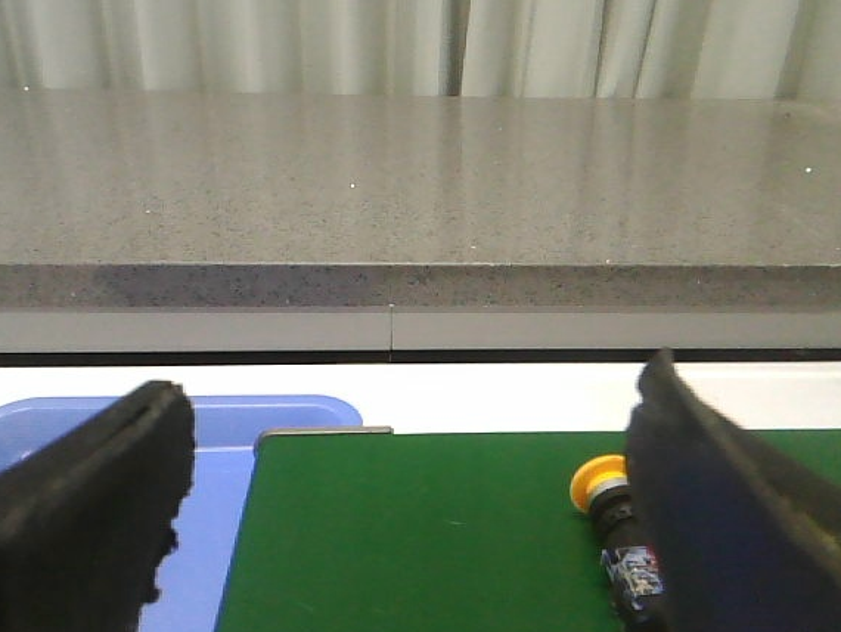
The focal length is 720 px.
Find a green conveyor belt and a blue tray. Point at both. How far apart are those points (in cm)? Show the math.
Green conveyor belt: at (384, 542), depth: about 35.1 cm
Blue tray: at (16, 428), depth: about 49.9 cm
Gap across the image: about 25.9 cm
Depth gap = 49.9 - 35.1 = 14.8 cm
Total distance = sqrt(gap across the image^2 + depth gap^2) = sqrt(25.9^2 + 14.8^2) = 29.8 cm
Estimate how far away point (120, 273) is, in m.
0.57
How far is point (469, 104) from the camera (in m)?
1.09
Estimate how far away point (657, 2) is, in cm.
106.4
